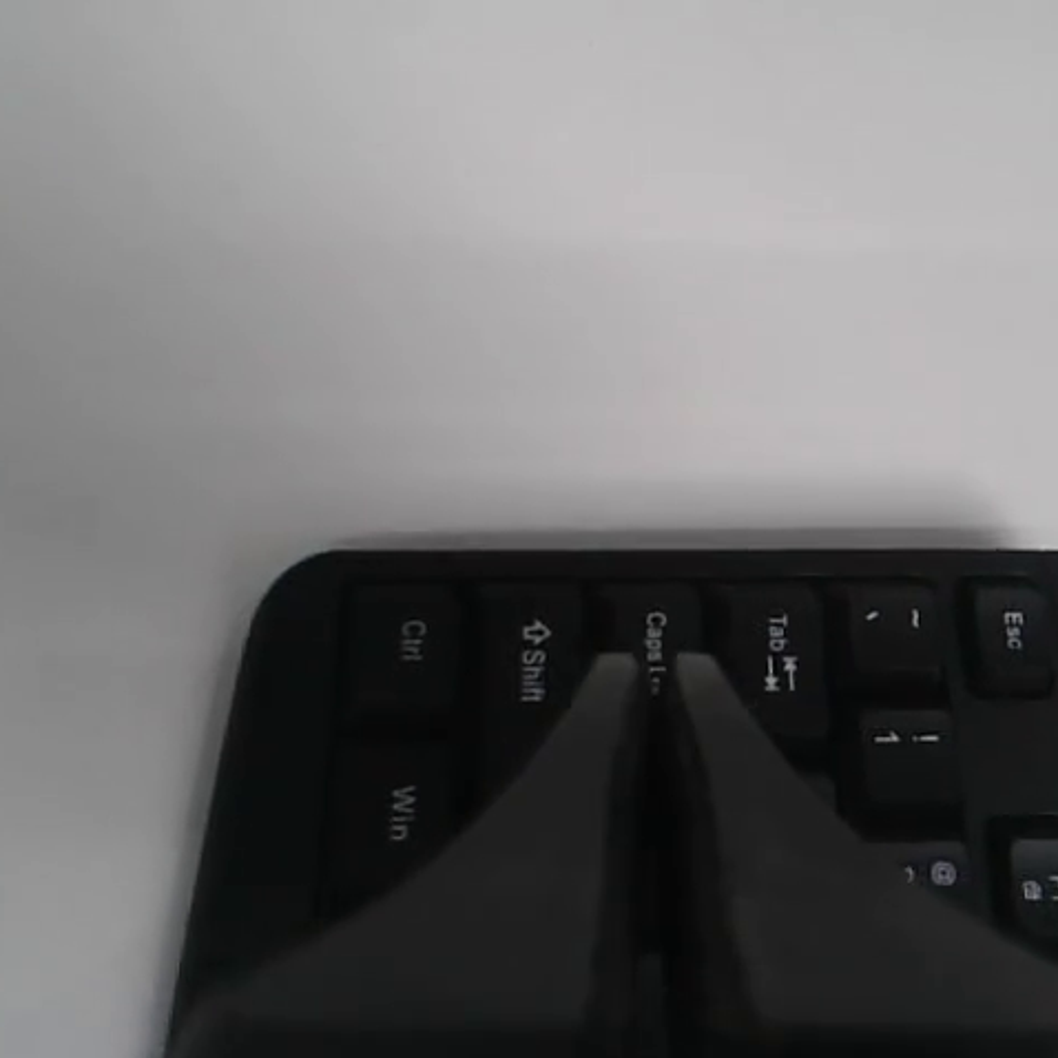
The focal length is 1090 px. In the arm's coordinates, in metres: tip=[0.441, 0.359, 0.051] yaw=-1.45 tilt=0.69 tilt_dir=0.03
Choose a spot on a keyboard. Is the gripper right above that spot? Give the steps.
Keyboard: pixel (939, 687)
Where the gripper would land: (611, 813)
Offset right in the picture ≈ 0.049 m
Offset up in the picture ≈ 0.019 m
Picture right, in the arm's axes = (cos(yaw), sin(yaw)) = (cos(-1.45), sin(-1.45)) = (0.121, -0.993)
Picture up, in the arm's axes = (-sin(yaw), cos(yaw)) = (0.993, 0.121)
Move = offset right · picture right + offset up · picture up = 0.049 · (0.121, -0.993) + 0.019 · (0.993, 0.121) = (0.025, -0.046) m
Target = tip + move = (0.441, 0.359) + (0.025, -0.046) = (0.466, 0.313) m
Length of the move = √(0.025² + (-0.046)²) = 0.052 m
Lined up (within 0.02 m)? 0.052 ≥ 0.02, so no
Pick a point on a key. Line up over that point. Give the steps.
Key: pixel (392, 791)
Where the gripper would land: (611, 813)
Offset right in the picture ≈ -0.034 m
Offset up in the picture ≈ 0.002 m
Picture right, in the arm's axes = (cos(yaw), sin(yaw)) = (cos(-1.45), sin(-1.45)) = (0.121, -0.993)
Picture up, in the arm's axes = (-sin(yaw), cos(yaw)) = (0.993, 0.121)
Move = offset right · picture right + offset up · picture up = -0.034 · (0.121, -0.993) + 0.002 · (0.993, 0.121) = (-0.002, 0.034) m
Target = tip + move = (0.441, 0.359) + (-0.002, 0.034) = (0.439, 0.393) m
Length of the move = √((-0.002)² + 0.034²) = 0.034 m
Already lined up (within 0.02 m)? 0.034 ≥ 0.02, so no
